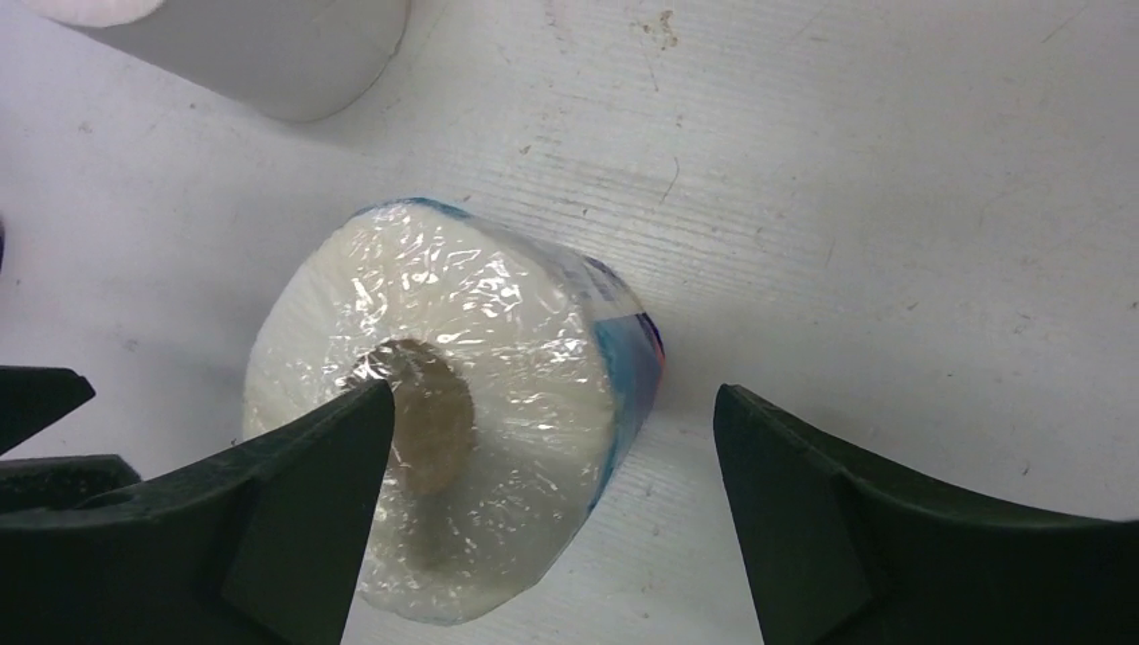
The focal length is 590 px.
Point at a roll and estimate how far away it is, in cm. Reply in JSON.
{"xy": [453, 308], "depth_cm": 14.4}
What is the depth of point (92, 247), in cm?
31.5
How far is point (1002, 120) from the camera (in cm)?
21.1
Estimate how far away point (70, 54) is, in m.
0.31
